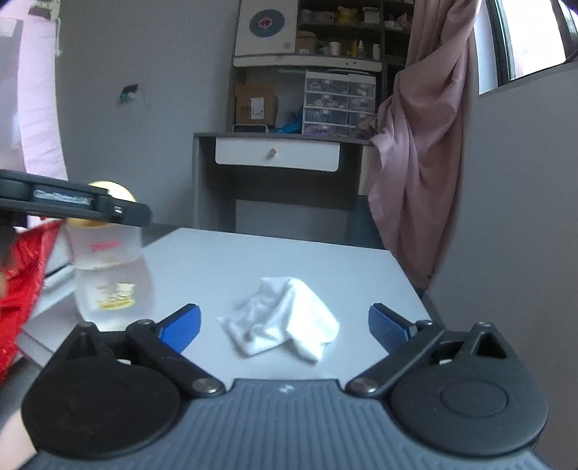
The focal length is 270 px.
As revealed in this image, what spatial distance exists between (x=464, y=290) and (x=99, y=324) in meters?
1.010

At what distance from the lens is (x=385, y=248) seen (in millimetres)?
1147

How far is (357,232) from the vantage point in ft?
3.944

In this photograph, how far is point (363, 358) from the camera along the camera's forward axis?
0.209 meters

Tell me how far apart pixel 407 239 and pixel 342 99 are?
2.659 feet

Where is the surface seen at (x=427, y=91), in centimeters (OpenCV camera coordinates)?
(58.2, -61.1, 91.9)

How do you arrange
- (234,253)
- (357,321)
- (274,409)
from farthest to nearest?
(234,253), (357,321), (274,409)

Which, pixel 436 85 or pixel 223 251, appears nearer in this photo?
pixel 223 251

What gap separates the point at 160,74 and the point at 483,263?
2229mm

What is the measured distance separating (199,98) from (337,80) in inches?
37.68

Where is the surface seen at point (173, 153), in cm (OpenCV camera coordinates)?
(-84.1, -59.3, 177.4)

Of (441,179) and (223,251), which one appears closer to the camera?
(223,251)

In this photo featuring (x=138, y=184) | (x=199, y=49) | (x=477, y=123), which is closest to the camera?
(x=477, y=123)

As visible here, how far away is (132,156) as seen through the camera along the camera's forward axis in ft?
5.907

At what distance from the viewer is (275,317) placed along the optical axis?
21.6 cm

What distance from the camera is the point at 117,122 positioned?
1.727 m

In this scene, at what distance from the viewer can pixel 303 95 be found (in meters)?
1.488

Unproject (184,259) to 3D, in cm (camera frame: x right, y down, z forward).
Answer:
(-16.5, 3.7, 40.3)

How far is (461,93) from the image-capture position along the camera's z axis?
0.809 metres

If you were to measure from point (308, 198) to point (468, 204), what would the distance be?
103.1 cm

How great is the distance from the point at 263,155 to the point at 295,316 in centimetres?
108.6

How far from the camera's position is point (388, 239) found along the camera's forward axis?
1.131 meters

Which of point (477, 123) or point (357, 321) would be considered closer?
point (357, 321)
